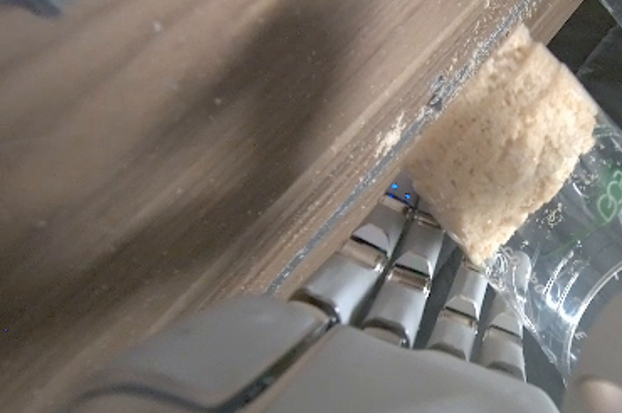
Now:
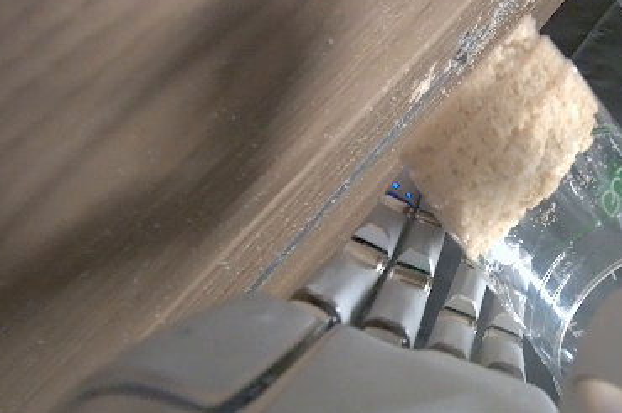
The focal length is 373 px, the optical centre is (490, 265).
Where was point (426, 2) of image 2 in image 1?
[376, 43]
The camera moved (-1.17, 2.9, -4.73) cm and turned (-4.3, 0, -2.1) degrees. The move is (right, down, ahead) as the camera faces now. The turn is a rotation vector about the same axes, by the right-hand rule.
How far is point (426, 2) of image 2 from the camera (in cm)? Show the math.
Match in image 1: (376, 43)
Lens distortion: small, but non-square pixels can throw off triangulation
Depth ≈ 20.4 cm
